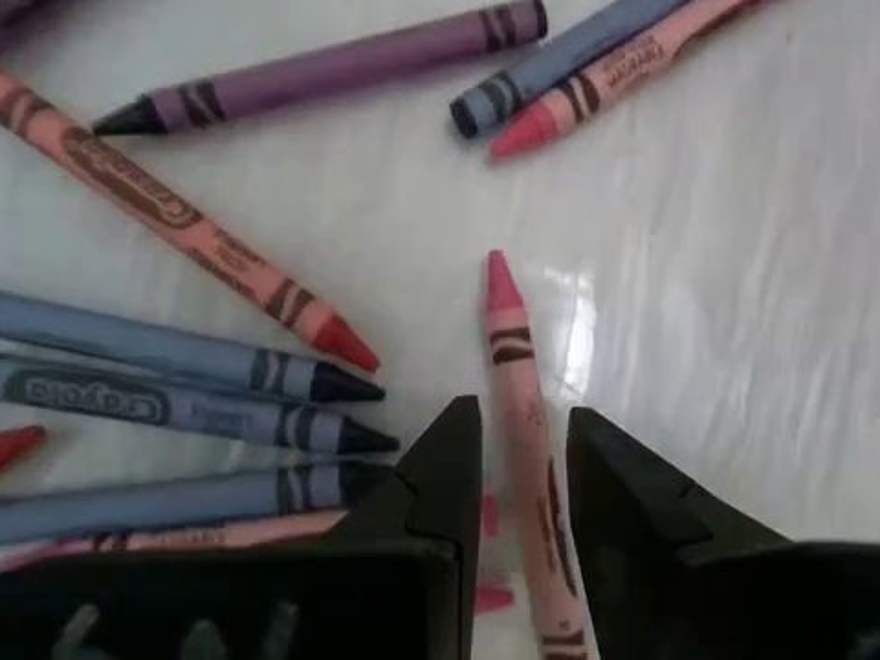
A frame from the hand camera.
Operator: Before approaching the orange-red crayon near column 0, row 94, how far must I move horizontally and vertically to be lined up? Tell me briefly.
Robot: Translate 9.8 centimetres left and 5.9 centimetres up.
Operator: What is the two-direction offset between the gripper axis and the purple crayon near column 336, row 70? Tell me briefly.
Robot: 3.7 centimetres left and 6.3 centimetres up, roughly.
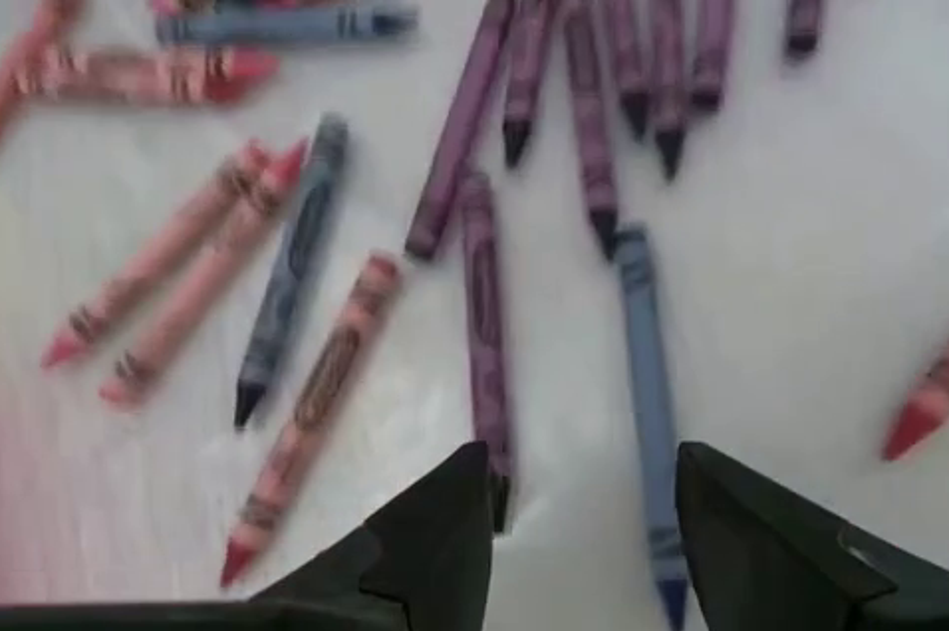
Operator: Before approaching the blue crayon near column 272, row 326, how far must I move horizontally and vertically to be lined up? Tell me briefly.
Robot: Translate 7.7 centimetres left and 0.7 centimetres up.
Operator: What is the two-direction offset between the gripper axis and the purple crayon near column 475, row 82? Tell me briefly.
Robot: 2.3 centimetres left and 6.8 centimetres up, roughly.
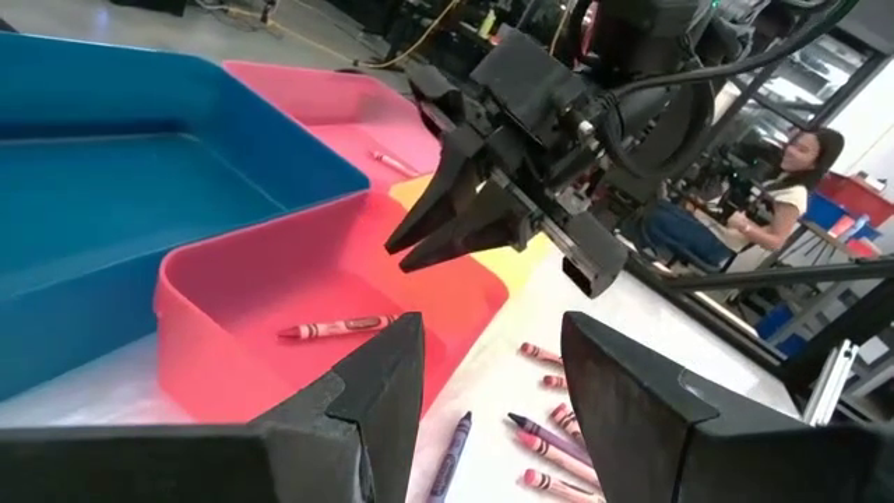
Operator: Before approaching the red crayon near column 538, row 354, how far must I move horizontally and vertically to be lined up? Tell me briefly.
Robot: Translate 6.7 centimetres right and 16.5 centimetres down.
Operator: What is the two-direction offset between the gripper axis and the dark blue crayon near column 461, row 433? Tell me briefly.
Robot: 0.4 centimetres left and 14.6 centimetres down, roughly.
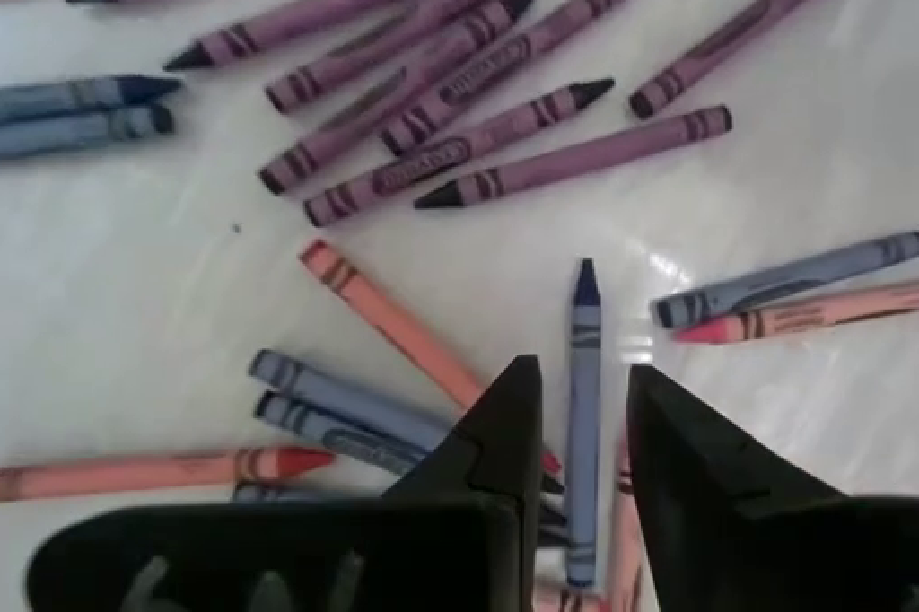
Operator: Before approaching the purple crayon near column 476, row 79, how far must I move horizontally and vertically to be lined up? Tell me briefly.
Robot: Translate 2.5 centimetres left and 5.4 centimetres up.
